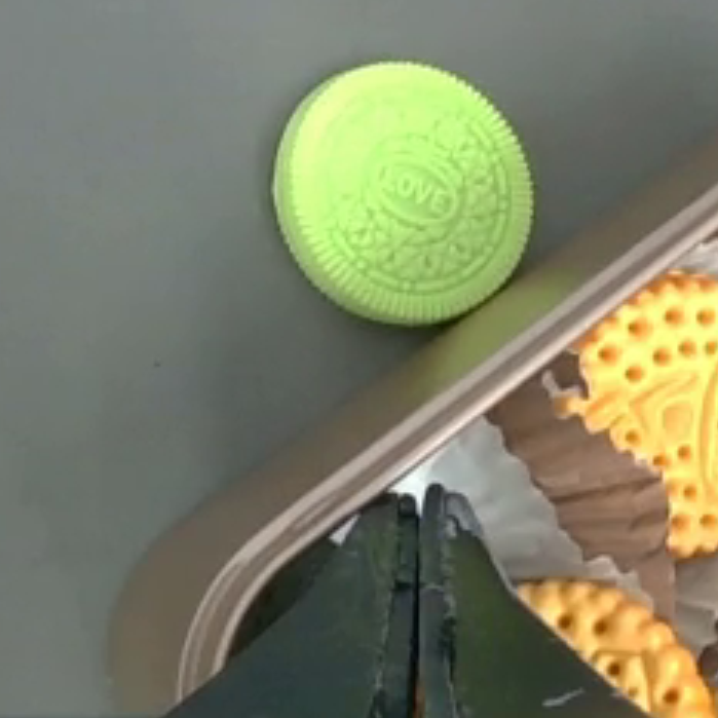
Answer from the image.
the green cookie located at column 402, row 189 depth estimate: 201 millimetres
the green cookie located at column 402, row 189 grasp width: 46 millimetres
